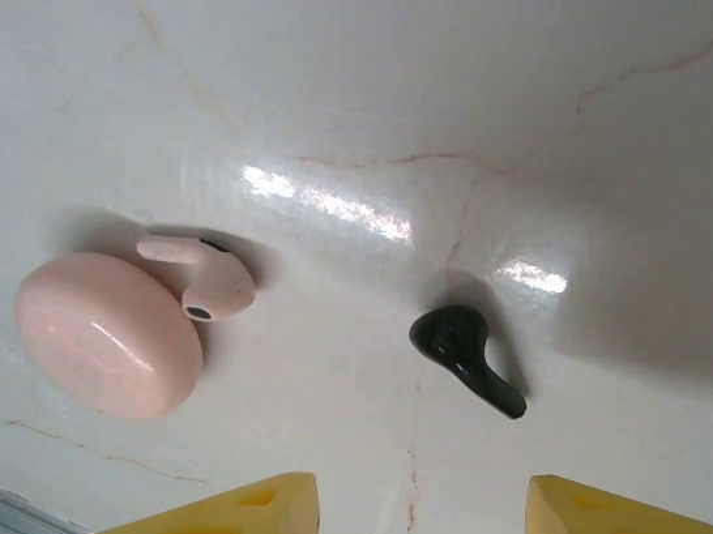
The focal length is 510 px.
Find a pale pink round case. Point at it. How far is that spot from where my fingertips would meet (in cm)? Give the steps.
Where the fingertips would meet: at (422, 497), depth: about 9.4 cm
Pale pink round case: at (102, 327), depth: about 12.1 cm
Ahead = object depth - fingertip depth = 12.1 - 9.4 = 2.7 cm
Right of the fingertips: about -7.6 cm
Down from the fingertips: about -3.0 cm
Total distance = sqrt(ahead^2 + right^2 + down^2) = sqrt(2.7^2 + (-7.6)^2 + (-3.0)^2) = 8.6 cm
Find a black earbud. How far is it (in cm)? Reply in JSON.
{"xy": [451, 333], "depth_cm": 10.5}
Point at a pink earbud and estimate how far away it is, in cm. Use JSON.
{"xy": [218, 293], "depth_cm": 11.3}
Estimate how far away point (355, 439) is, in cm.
14.6
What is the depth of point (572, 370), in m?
0.111
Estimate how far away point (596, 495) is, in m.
0.080
